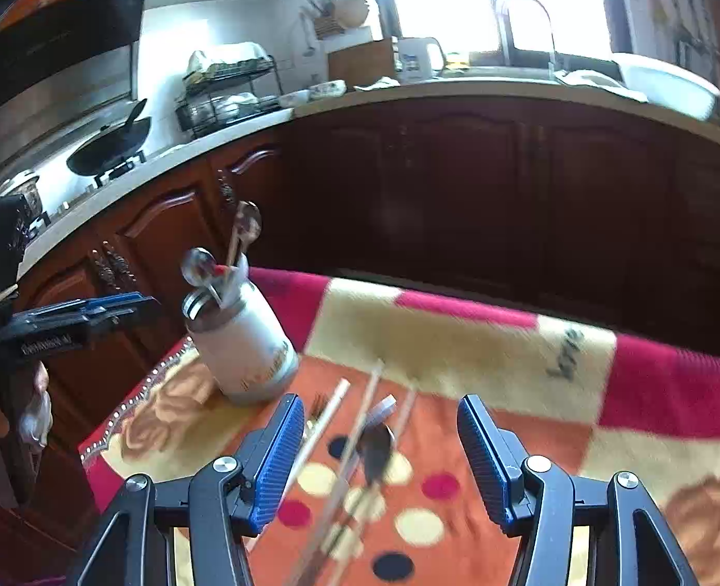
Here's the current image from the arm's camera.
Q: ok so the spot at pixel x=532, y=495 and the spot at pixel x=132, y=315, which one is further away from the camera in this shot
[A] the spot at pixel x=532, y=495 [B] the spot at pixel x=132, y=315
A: B
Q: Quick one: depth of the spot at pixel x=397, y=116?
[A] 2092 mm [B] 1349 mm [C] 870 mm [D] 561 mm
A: C
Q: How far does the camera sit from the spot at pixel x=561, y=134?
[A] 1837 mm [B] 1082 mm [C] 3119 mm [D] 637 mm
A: D
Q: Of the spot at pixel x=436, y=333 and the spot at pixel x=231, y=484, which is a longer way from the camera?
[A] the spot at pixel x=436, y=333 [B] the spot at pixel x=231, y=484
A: A
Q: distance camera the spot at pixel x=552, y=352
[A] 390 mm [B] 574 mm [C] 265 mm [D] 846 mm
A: C
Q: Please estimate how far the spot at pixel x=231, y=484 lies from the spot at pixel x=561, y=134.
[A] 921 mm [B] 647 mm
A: A
